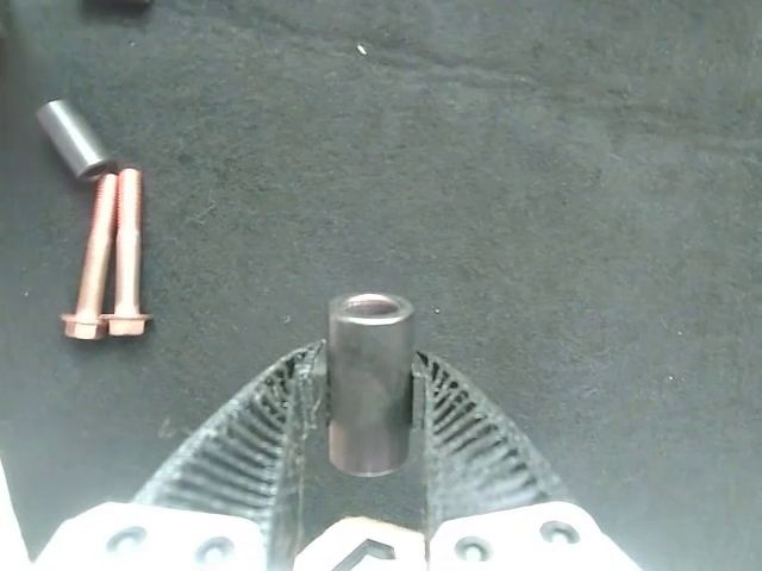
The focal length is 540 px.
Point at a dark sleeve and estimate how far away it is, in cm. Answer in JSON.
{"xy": [370, 383], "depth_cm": 12.0}
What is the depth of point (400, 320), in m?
0.119
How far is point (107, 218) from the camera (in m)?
0.247
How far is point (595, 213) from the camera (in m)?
0.246
